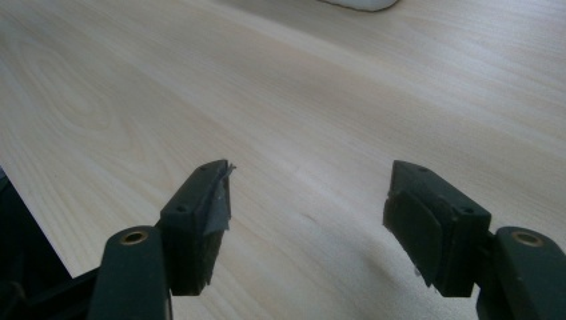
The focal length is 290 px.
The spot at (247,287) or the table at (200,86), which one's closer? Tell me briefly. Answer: Closer: the spot at (247,287)
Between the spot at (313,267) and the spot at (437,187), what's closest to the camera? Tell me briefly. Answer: The spot at (437,187), it seems.
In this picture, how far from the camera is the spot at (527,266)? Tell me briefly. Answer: The camera is 5.5 cm from the spot at (527,266).
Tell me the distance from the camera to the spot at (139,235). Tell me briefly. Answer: Estimated at 6.7 cm.
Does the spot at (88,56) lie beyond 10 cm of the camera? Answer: yes
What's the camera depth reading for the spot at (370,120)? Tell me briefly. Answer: 16.5 cm or so.
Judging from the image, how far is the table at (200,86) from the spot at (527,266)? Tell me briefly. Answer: That's roughly 19.3 cm.
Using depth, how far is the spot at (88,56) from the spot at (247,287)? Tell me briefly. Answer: Estimated: 23.5 cm.
